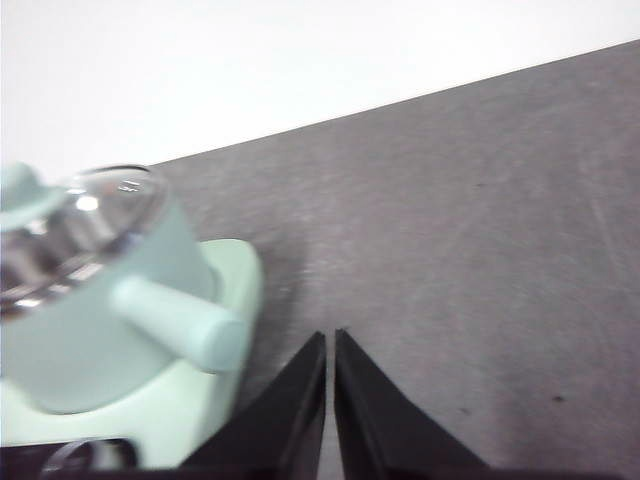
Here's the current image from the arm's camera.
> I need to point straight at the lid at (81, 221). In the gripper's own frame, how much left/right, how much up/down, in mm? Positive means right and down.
[-159, 23]
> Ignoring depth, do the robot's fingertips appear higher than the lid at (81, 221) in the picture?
no
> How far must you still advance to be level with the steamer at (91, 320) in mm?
113
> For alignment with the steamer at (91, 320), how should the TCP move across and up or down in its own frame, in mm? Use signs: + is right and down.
[-131, 60]
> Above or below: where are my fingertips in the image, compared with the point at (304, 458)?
above
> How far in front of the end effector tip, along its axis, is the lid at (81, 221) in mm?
171
